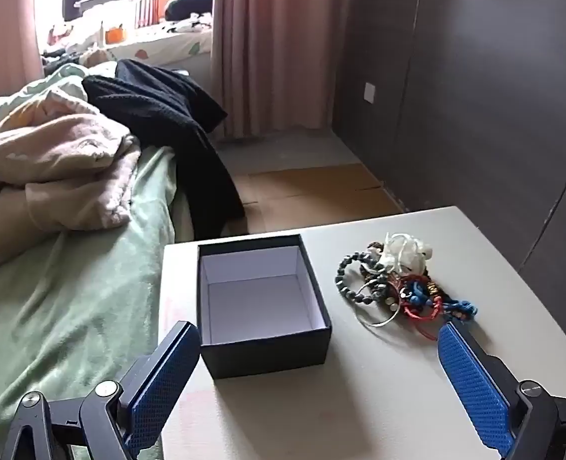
What's the distance from my viewpoint to the point at 144,75?
I'd estimate 89.2cm.
What's the camera's distance to the point at 418,146?
The point at 418,146 sits about 103.4cm away.
Distance from camera: which is greater, the point at 229,184 or the point at 529,208?
That would be the point at 229,184.
